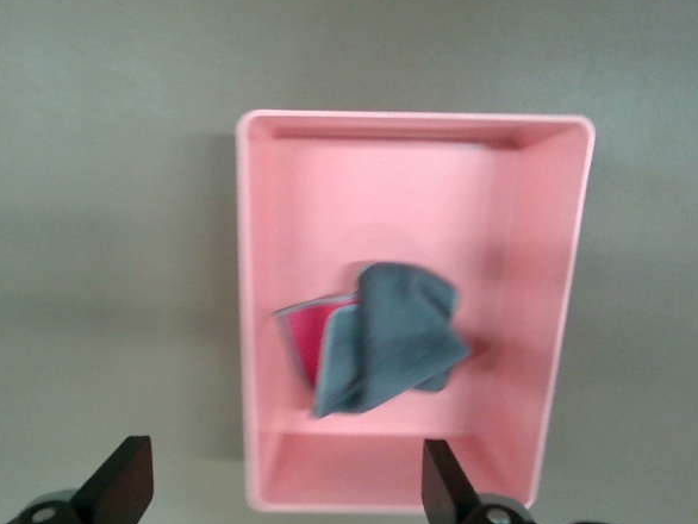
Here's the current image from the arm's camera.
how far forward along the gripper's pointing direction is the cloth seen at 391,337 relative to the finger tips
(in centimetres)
About 25 cm.
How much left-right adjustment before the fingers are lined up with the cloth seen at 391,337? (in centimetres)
About 8 cm right.
